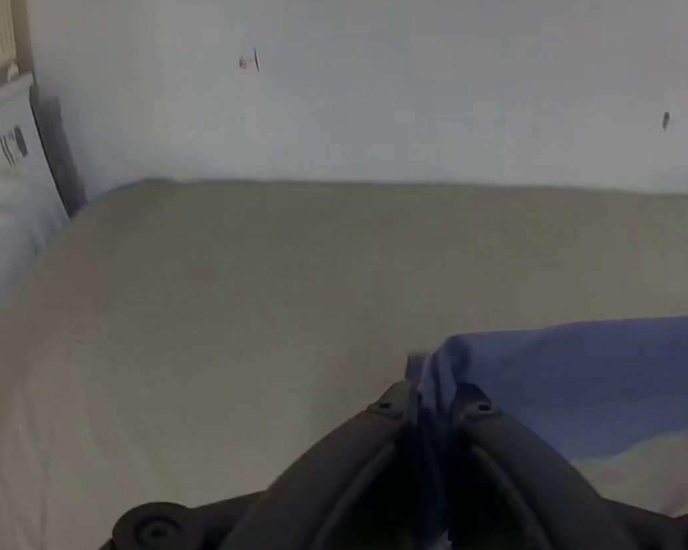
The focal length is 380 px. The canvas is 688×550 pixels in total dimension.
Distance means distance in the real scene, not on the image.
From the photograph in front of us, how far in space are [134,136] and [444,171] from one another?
2.570 feet

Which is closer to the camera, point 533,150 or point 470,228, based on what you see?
point 470,228

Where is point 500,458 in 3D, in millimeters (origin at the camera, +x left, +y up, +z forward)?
(-32, -41, 71)

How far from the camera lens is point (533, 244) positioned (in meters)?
0.574

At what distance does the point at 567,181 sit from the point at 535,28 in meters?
0.378

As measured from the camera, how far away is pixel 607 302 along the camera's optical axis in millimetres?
449

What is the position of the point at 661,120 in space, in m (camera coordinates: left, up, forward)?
(-0.738, 0.360, 0.610)

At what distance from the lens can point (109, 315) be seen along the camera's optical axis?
524 mm

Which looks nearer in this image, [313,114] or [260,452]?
[260,452]

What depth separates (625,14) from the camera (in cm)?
48.4

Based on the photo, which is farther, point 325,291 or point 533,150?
point 533,150

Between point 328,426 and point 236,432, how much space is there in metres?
0.099

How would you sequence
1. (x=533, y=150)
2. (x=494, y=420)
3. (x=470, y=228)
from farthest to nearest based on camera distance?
(x=533, y=150), (x=470, y=228), (x=494, y=420)

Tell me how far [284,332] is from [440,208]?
1.282 ft

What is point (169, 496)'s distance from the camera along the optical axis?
1.055 ft

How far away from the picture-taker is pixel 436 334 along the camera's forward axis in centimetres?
45.4

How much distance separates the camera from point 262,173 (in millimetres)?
861

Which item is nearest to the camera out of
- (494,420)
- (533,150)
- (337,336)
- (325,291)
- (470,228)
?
(494,420)

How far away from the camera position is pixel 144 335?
49.1cm

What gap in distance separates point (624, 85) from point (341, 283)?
740 millimetres

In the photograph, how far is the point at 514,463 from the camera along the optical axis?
68 millimetres

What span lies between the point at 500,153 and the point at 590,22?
0.356 meters

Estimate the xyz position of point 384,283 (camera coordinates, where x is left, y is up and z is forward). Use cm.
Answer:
(-5.7, -1.2, 53.9)
